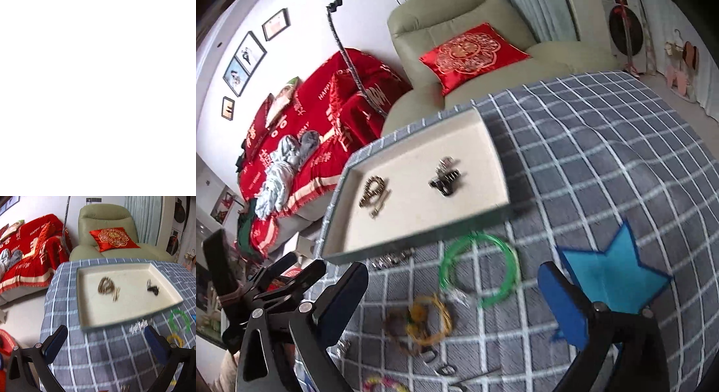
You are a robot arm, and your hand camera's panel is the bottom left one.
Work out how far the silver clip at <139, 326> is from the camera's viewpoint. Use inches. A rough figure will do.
7
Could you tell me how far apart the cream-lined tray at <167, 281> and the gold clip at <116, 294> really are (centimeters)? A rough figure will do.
19
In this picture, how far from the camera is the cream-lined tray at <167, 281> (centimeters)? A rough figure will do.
25
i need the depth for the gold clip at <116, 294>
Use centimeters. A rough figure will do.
24
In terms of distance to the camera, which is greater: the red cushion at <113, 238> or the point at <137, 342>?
red cushion at <113, 238>
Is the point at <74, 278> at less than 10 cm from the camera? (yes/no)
No
